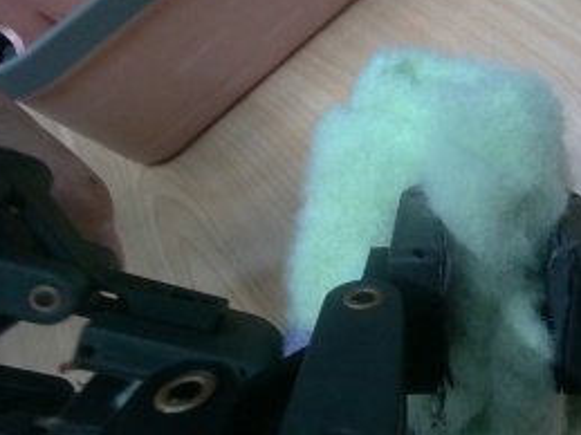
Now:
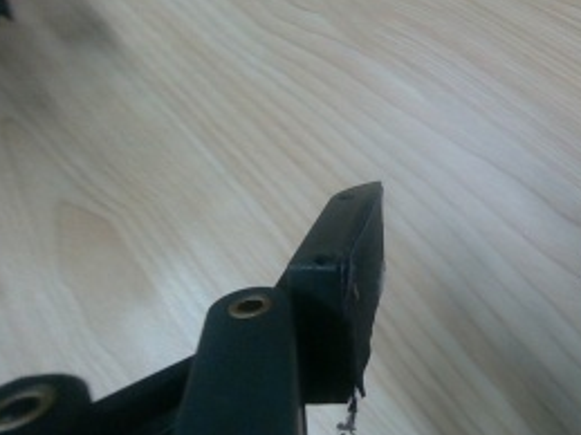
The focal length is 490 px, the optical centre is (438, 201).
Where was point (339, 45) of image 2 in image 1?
hidden
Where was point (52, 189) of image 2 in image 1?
hidden
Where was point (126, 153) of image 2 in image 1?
hidden
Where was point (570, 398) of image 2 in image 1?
out of view
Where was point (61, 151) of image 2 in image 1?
hidden
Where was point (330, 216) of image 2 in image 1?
on the gripper
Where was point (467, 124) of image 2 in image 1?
out of view
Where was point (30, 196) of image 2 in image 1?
hidden
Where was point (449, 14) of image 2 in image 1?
out of view
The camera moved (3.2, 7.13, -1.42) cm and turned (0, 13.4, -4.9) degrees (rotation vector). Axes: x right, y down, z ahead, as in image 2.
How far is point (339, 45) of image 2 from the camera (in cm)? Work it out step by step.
In image 1: hidden, so can't triangulate
Estimated depth: about 21.3 cm
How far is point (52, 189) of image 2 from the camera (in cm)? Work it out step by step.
In image 1: hidden, so can't triangulate
Estimated depth: about 18.9 cm
